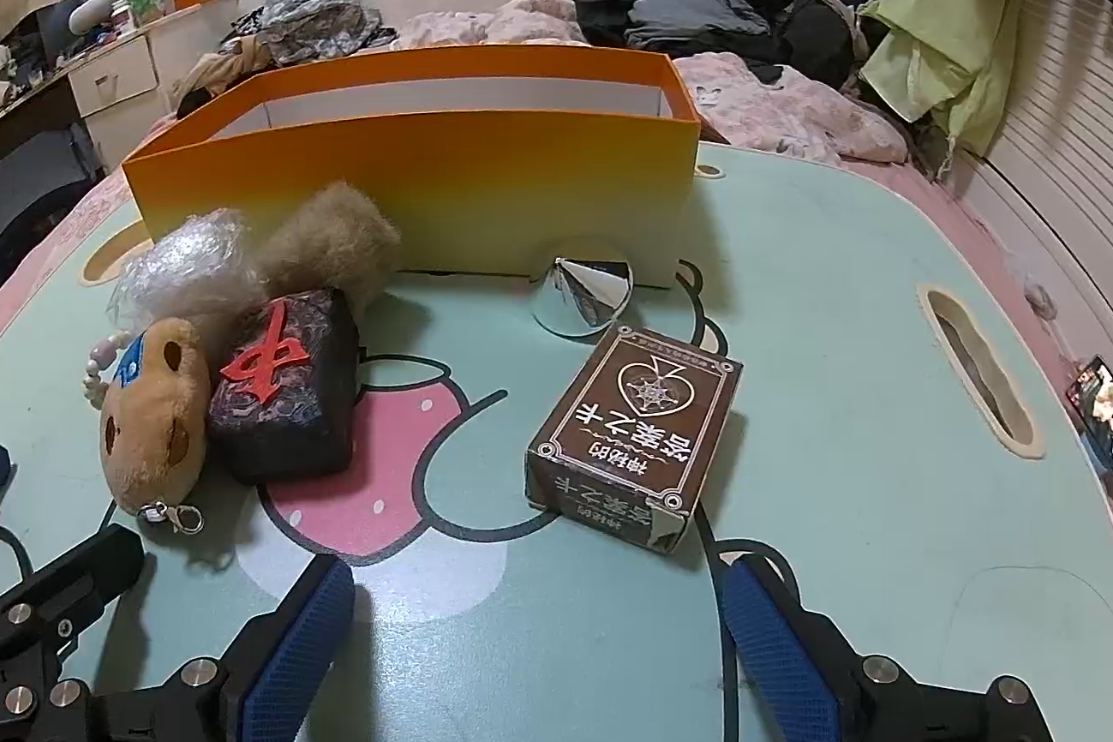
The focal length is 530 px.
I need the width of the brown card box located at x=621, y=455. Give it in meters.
0.039
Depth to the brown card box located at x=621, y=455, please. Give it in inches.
4.7
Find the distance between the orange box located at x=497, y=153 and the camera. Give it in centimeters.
15.3
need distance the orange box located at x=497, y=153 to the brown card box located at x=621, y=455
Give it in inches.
4.1
